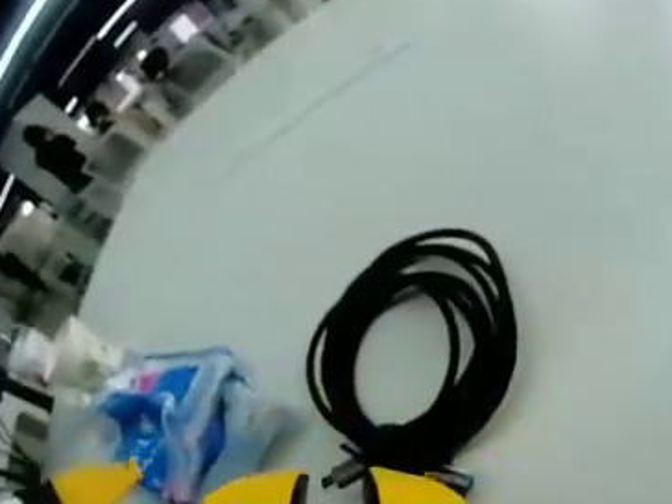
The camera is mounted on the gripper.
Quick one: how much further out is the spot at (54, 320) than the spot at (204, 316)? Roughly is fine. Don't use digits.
two hundred ninety centimetres
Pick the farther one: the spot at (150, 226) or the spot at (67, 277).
the spot at (67, 277)
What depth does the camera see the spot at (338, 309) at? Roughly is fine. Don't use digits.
twenty-one centimetres
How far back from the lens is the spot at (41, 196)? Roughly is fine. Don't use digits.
three hundred thirty-seven centimetres
